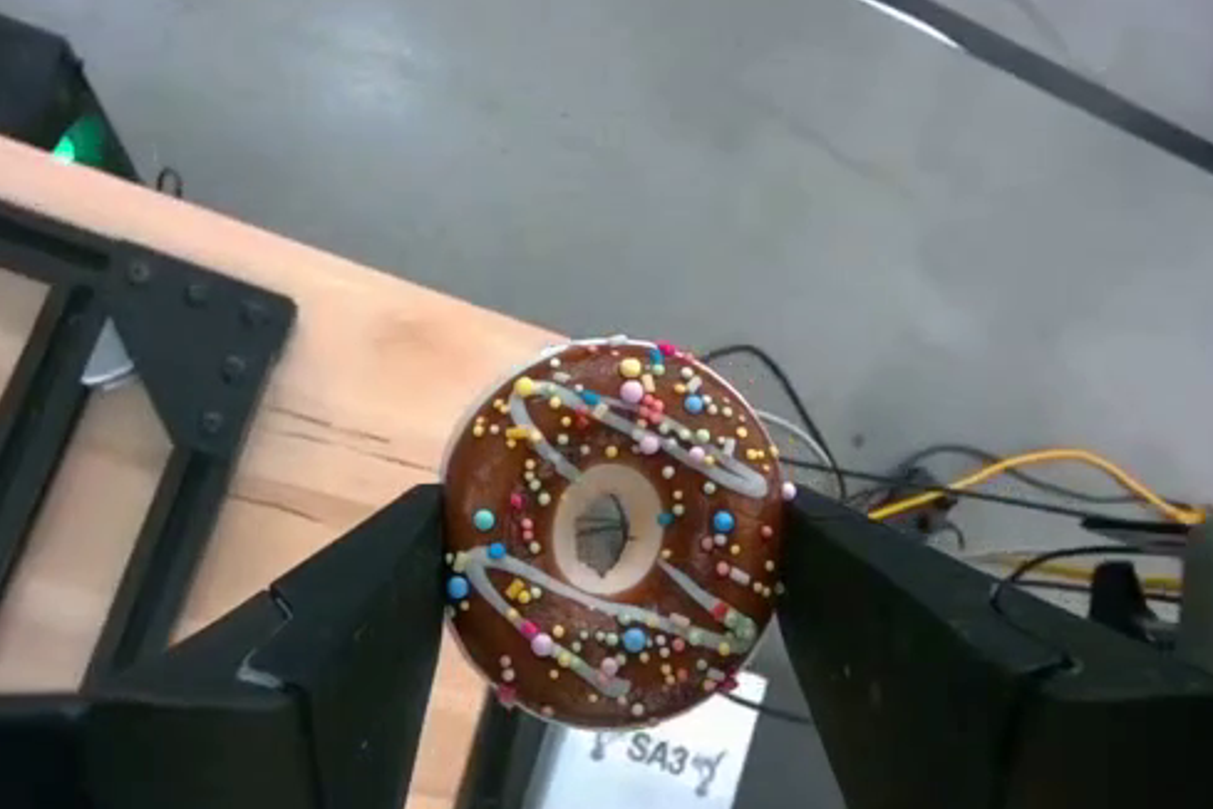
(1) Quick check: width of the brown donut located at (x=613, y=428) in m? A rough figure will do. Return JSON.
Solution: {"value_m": 0.04}
